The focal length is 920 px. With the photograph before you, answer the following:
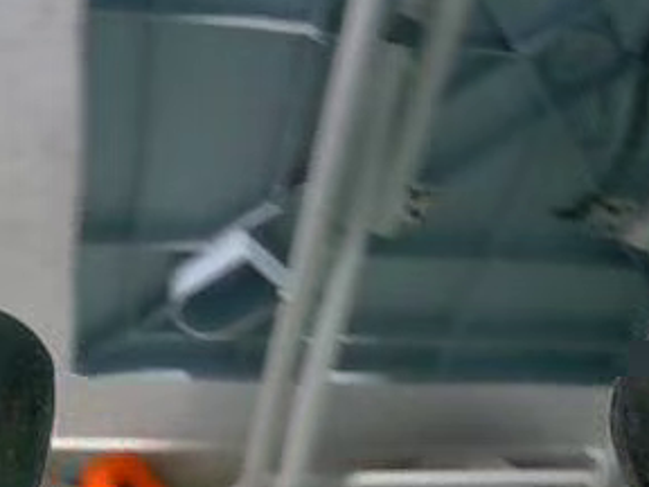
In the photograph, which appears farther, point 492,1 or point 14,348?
point 492,1

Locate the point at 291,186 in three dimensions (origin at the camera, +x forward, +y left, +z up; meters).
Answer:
(0.800, 0.029, 0.049)

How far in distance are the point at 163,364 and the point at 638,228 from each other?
0.47 m

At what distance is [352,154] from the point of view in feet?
2.44

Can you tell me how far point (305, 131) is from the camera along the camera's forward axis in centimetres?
76.4

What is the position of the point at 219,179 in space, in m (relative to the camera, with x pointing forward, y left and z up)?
(0.793, 0.090, 0.055)

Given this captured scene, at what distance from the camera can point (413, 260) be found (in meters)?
0.89

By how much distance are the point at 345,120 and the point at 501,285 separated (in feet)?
1.01

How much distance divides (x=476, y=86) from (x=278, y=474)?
425mm

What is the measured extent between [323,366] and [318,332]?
0.125 feet

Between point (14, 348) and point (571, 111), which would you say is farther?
point (571, 111)

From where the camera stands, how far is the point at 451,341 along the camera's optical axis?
982mm

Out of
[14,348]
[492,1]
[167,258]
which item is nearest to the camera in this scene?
[14,348]

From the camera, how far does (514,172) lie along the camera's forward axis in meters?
0.84

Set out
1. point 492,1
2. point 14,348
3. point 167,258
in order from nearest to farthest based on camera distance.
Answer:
point 14,348 → point 492,1 → point 167,258

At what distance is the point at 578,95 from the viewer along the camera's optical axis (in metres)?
0.79

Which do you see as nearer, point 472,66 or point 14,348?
point 14,348

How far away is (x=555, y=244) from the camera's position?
905 mm

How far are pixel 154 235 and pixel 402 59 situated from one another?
0.27 m

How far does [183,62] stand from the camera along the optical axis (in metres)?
0.71

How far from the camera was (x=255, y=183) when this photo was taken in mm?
800

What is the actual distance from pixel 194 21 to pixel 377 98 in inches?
5.86

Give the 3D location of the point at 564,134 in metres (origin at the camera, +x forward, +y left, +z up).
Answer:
(0.818, -0.206, 0.094)
